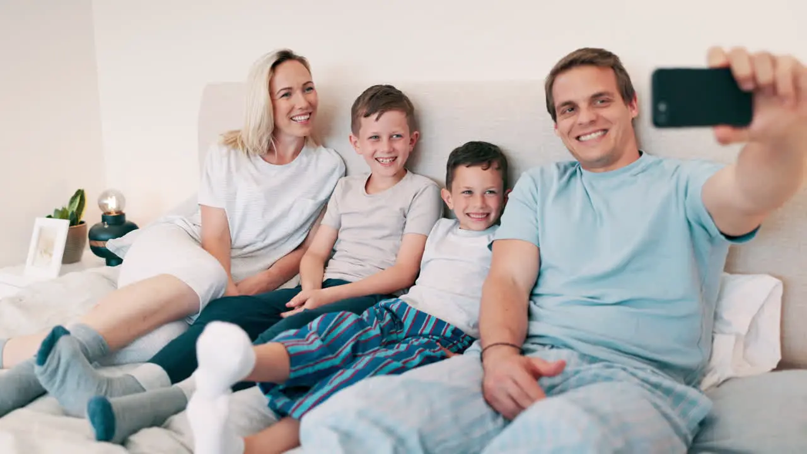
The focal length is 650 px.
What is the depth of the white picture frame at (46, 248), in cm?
235.9
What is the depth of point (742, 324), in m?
1.36
